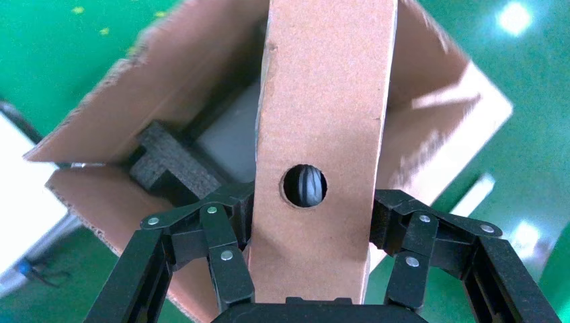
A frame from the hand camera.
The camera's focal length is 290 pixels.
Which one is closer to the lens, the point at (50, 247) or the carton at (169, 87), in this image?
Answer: The carton at (169, 87) is in front.
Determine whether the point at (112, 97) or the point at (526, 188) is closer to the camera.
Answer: Going with the point at (112, 97).
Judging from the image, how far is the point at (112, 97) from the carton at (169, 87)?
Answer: My estimate is 97 mm.
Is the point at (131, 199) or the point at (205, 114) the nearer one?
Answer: Going with the point at (131, 199).
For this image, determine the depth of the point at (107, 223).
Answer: It's about 328 mm away.
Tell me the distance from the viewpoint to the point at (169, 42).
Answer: I'd estimate 331 mm.
